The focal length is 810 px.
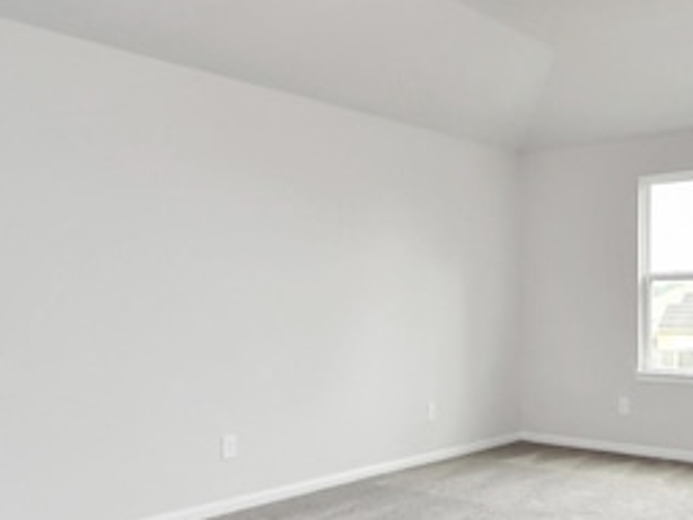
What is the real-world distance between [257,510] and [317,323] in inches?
46.5

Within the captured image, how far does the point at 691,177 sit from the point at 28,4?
13.8 ft

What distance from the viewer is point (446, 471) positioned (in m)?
5.39

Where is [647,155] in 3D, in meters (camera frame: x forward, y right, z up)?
(5.83, 2.24, 0.78)

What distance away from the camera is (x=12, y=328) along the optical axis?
3.90 meters

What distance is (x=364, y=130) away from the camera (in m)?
5.50

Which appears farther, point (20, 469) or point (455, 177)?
point (455, 177)

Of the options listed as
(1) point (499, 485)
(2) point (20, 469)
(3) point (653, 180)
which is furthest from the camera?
(3) point (653, 180)

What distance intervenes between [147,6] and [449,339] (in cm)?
308

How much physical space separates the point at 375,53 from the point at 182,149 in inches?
48.6

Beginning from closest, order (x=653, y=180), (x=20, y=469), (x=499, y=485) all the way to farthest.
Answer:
(x=20, y=469) < (x=499, y=485) < (x=653, y=180)

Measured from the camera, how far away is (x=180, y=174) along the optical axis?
4524mm

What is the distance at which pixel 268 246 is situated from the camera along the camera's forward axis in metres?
4.89

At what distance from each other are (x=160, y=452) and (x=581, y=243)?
354 cm

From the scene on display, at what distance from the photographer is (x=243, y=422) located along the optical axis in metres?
4.70

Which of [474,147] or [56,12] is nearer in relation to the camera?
[56,12]

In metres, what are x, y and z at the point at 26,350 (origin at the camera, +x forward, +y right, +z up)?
(3.94, -1.42, -0.43)

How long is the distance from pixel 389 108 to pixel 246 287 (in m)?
1.61

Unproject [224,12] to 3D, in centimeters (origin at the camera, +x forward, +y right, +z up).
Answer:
(423, -57, 120)

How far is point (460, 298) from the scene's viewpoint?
6.07 meters

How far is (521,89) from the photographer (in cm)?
557

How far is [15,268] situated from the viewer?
12.9 feet

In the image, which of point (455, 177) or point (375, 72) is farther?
point (455, 177)
